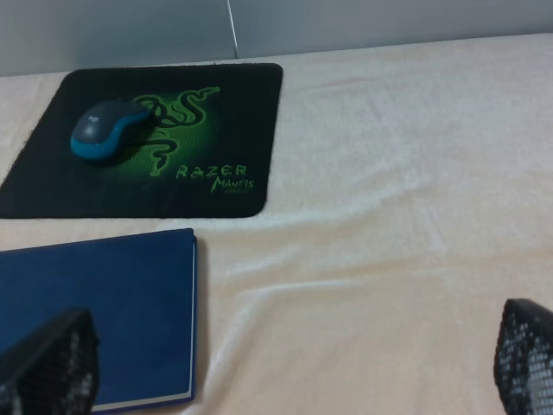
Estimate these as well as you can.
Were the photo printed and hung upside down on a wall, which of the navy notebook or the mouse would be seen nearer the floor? The mouse
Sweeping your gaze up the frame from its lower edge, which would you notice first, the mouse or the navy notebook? The navy notebook
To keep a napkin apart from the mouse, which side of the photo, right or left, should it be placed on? Right
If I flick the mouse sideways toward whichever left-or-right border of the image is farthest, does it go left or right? Right
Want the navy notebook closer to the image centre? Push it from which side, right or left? Left
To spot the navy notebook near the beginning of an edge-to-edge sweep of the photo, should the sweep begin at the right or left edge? Left
